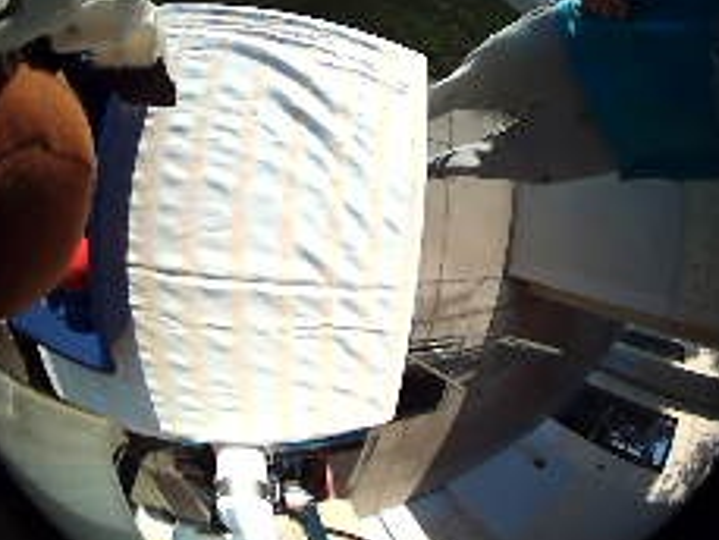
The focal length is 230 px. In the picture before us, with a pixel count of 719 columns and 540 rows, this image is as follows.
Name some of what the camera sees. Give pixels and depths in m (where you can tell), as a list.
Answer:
- white striped tablecloth (271,224): 0.299 m
- blue container (76,328)
- brown toy (20,177)
- teal shirt (664,67)

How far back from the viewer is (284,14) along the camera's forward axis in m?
0.21

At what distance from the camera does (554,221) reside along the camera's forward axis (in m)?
1.28

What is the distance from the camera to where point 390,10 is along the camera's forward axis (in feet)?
2.77

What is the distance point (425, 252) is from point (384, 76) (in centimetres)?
110.0

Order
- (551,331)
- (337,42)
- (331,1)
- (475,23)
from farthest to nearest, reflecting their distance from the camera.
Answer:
(551,331)
(475,23)
(331,1)
(337,42)

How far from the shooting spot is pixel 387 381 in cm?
43.6

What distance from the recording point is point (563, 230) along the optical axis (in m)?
1.22

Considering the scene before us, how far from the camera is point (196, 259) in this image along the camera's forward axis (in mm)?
274

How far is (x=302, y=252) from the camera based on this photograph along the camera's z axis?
324 mm

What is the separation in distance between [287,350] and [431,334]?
130.5cm

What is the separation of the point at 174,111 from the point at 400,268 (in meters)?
0.41

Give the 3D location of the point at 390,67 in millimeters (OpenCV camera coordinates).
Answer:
(56, -332, 296)

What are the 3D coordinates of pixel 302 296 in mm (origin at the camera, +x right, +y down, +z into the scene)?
(-80, 40, 339)

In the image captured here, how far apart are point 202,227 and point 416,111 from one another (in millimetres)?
379

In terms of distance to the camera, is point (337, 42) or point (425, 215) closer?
point (337, 42)

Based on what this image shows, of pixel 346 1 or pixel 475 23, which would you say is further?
pixel 475 23

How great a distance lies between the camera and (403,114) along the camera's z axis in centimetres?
32.6
